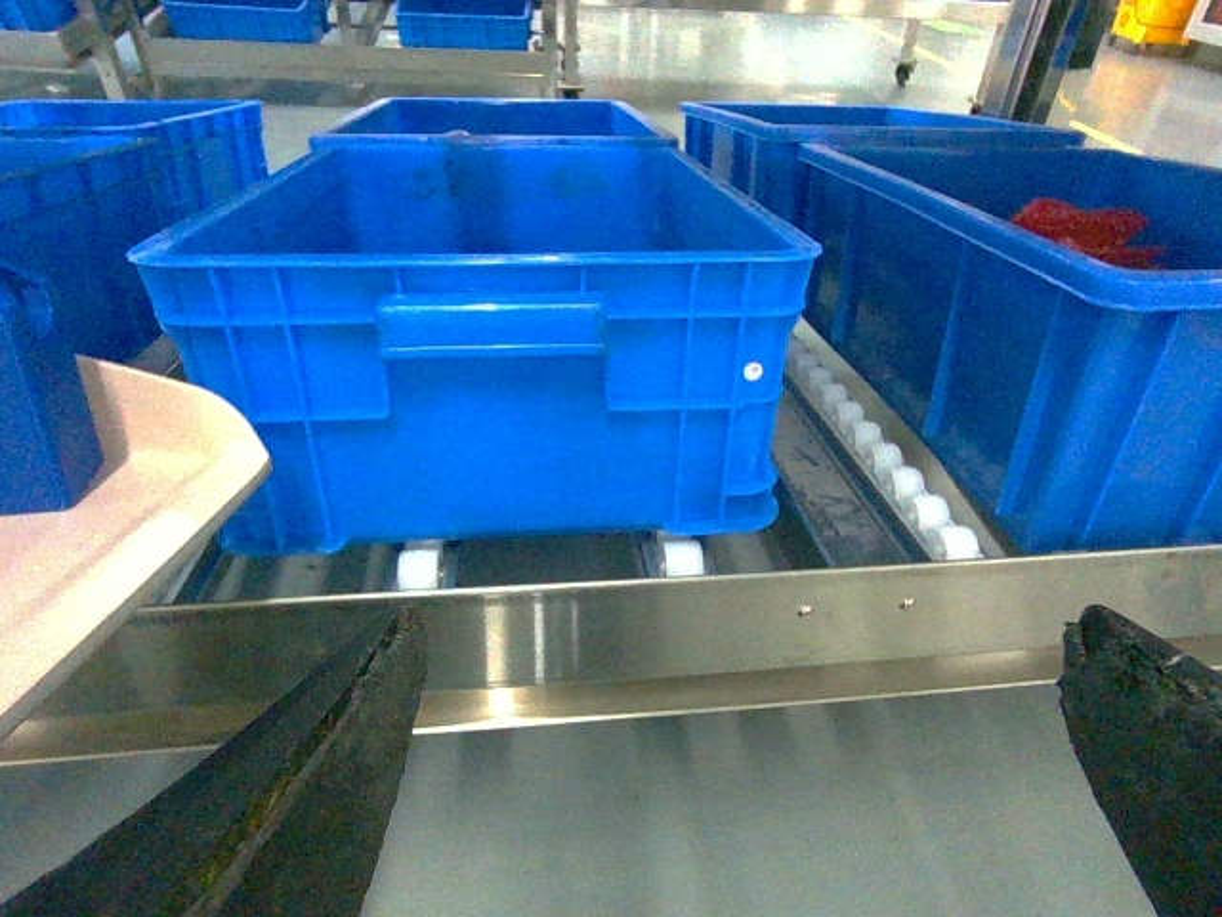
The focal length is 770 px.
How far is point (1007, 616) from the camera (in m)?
0.42
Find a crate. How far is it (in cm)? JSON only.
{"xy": [468, 339], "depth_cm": 34.6}
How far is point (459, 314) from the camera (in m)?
0.34
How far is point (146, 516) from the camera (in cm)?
28.8
